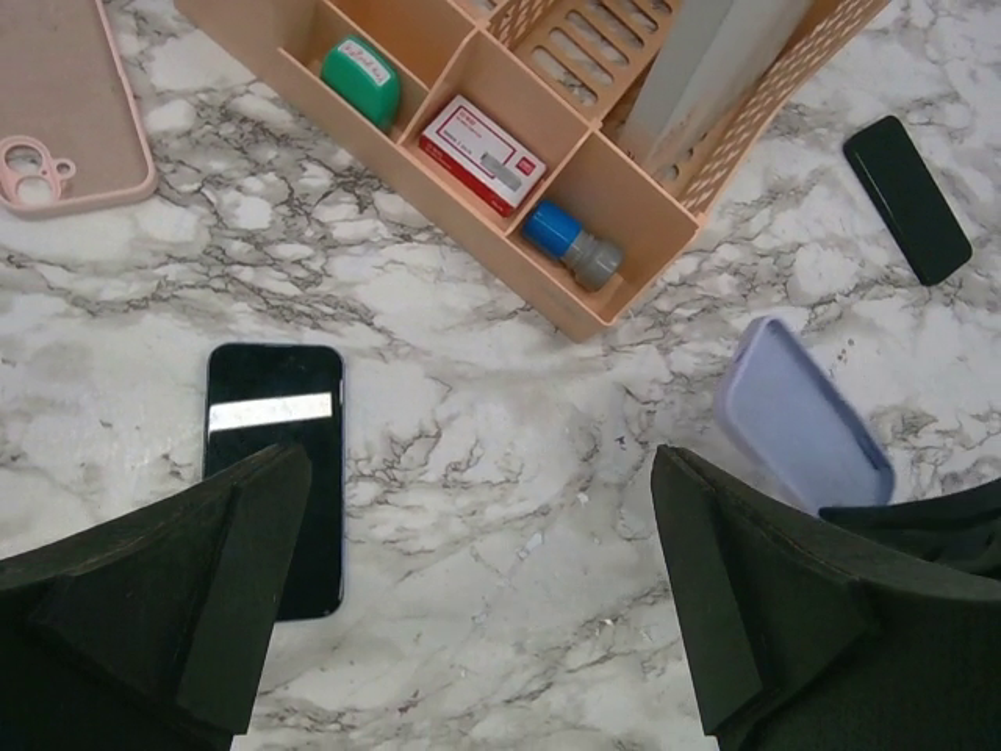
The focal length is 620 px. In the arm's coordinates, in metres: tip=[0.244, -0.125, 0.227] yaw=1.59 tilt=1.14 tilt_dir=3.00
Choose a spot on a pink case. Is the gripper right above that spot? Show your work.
Pink case: pixel (63, 110)
Going straight down, the gripper lands at: (370, 500)
Offset right in the image ≈ -0.179 m
Offset up in the image ≈ 0.207 m
Image right, in the arm's axes = (cos(yaw), sin(yaw)) = (cos(1.59), sin(1.59)) = (-0.019, 1.000)
Image up, in the arm's axes = (-sin(yaw), cos(yaw)) = (-1.000, -0.019)
Move = offset right * image right + offset up * image up = -0.179 * (-0.019, 1.000) + 0.207 * (-1.000, -0.019) = (-0.204, -0.183) m
Goal = tip + move = (0.244, -0.125) + (-0.204, -0.183) = (0.040, -0.308) m
Distance to move = sqrt((-0.204)^2 + (-0.183)^2) = 0.274 m
Lined up (within 0.02 m)? 0.274 >= 0.02, so no
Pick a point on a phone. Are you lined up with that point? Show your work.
Phone: pixel (321, 524)
Going straight down, the gripper lands at: (370, 500)
Offset right in the image ≈ -0.026 m
Offset up in the image ≈ -0.013 m
Image right, in the arm's axes = (cos(yaw), sin(yaw)) = (cos(1.59), sin(1.59)) = (-0.019, 1.000)
Image up, in the arm's axes = (-sin(yaw), cos(yaw)) = (-1.000, -0.019)
Move = offset right * image right + offset up * image up = -0.026 * (-0.019, 1.000) + (-0.013) * (-1.000, -0.019) = (0.013, -0.026) m
Goal = tip + move = (0.244, -0.125) + (0.013, -0.026) = (0.257, -0.151) m
Distance to move = sqrt(0.013^2 + (-0.026)^2) = 0.029 m
Lined up (within 0.02 m)? 0.029 >= 0.02, so no
